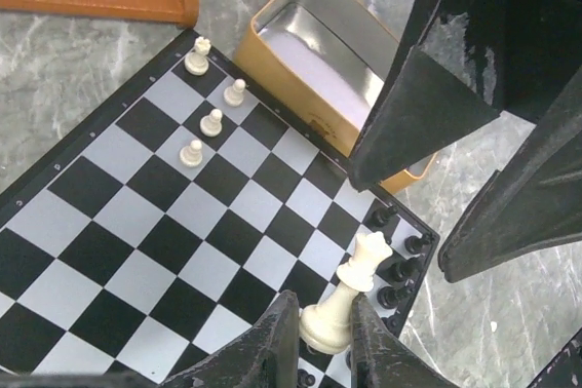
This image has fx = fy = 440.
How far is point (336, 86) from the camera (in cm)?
42.8
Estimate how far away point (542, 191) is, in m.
0.124
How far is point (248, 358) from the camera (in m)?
0.090
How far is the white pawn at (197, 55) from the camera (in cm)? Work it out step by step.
Physical size ≈ 2.7 cm
Edges: (195, 74), (199, 37)
Size in pixels = √((199 − 195)² + (74 − 37)²) = 37 px
Depth = focal length × physical size ÷ size in pixels = 440 × 2.7 ÷ 37 = 32.1 cm
